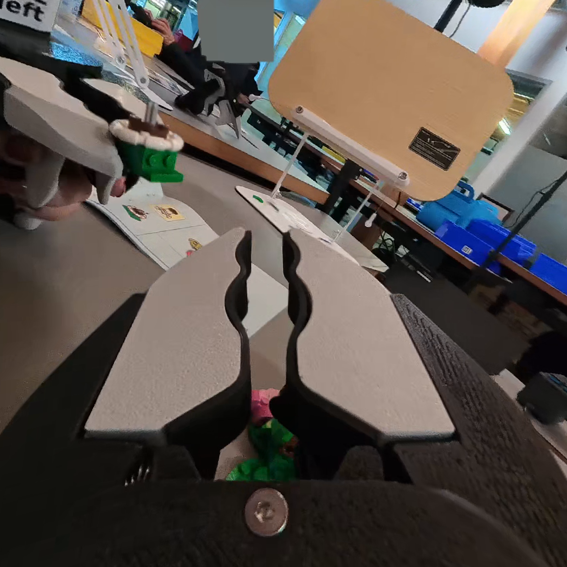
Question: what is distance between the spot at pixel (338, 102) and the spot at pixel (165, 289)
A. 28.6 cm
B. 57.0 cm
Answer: B.

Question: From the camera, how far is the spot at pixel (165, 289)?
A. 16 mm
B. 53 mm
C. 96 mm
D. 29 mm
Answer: C.

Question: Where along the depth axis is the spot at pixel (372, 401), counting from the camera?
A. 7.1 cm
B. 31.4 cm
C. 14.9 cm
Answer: A.

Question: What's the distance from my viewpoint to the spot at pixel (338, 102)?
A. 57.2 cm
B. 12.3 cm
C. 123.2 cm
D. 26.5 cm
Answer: A.

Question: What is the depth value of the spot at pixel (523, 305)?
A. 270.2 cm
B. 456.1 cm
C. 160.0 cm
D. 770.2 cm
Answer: C.

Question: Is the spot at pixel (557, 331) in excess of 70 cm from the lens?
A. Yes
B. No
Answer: A.

